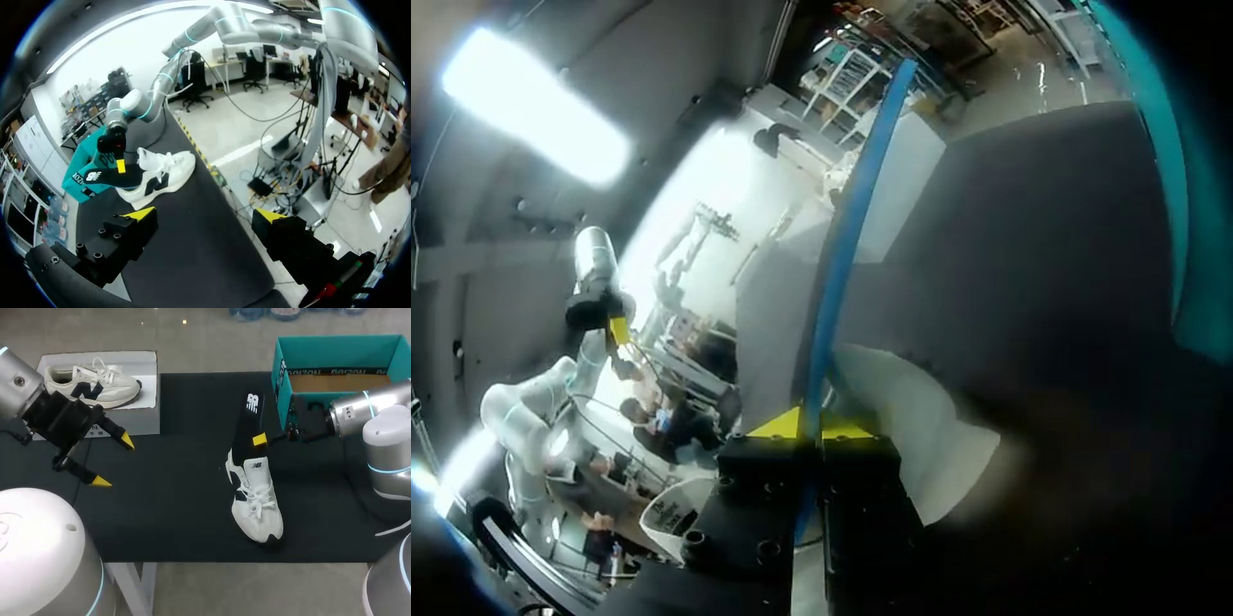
camera range to the point at (x=636, y=174): 346 centimeters
camera range to the point at (x=696, y=133): 369 centimeters
camera range to the point at (x=644, y=433): 183 centimeters
camera range to the point at (x=749, y=356): 74 centimeters
camera range to the point at (x=965, y=502): 12 centimeters
camera range to the point at (x=749, y=97): 380 centimeters
distance camera to the point at (x=717, y=97): 362 centimeters
